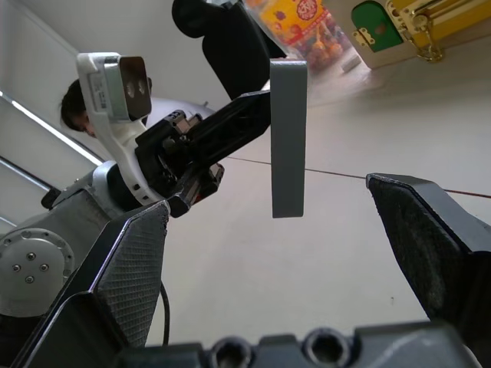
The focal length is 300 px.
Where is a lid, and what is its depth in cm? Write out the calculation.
Location: (288, 137)
Opposite edges: (271, 138), (305, 138)
Span in the image = 305 - 271 = 34 px
Real span ≈ 1.5 cm
Depth = focal length · real span / span in the image = 300 · 1.5 / 34 = 13.2 cm
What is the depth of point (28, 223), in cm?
21.4
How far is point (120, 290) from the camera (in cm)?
6.8
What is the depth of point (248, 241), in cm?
37.6
